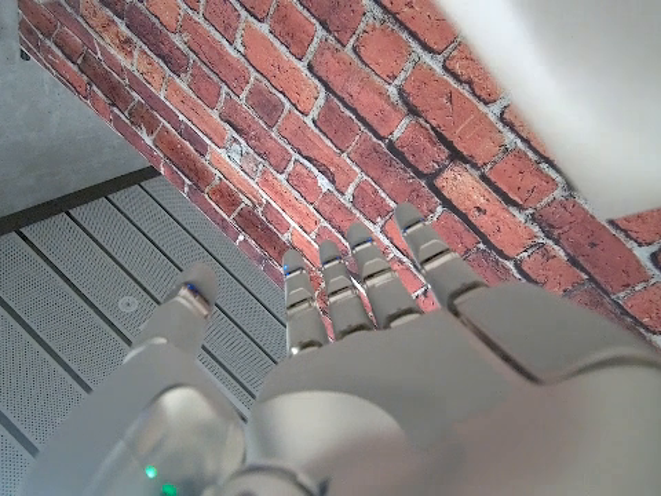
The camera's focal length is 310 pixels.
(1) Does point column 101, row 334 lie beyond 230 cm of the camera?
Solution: No
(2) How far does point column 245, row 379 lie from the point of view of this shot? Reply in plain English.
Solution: 135.0 cm.
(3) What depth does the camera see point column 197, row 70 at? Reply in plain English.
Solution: Point column 197, row 70 sits about 65.7 cm away.
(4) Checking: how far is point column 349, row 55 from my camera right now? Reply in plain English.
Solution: Looks like 53.1 cm.
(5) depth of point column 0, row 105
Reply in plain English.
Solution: It's 94.6 cm away.
